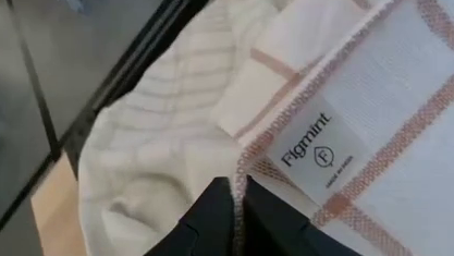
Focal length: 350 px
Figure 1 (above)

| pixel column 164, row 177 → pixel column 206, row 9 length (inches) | 7 |
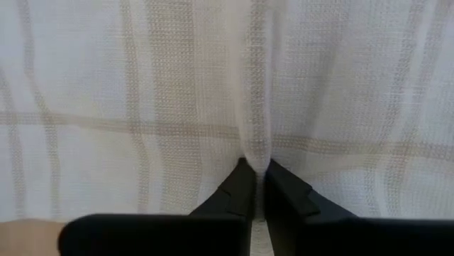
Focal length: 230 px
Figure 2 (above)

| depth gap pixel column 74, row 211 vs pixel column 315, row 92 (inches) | 1 |
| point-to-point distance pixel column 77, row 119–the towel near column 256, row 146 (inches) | 3 |
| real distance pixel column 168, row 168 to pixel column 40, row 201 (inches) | 3 |
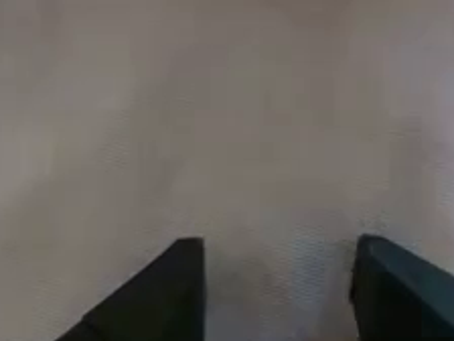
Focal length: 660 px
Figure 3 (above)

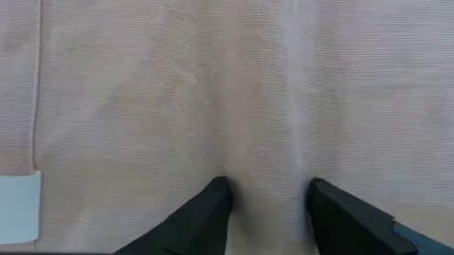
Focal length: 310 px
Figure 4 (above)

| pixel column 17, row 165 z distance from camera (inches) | 4 |
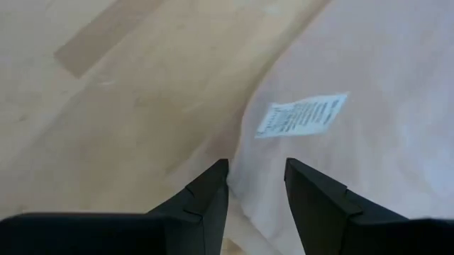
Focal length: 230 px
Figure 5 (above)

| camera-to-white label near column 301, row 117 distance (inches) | 5 |
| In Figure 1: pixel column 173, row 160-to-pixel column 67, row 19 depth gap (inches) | 75 |
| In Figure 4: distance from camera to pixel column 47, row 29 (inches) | 4 |
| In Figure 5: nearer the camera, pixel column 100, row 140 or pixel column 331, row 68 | pixel column 100, row 140 |
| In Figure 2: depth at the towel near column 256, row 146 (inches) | 4 |
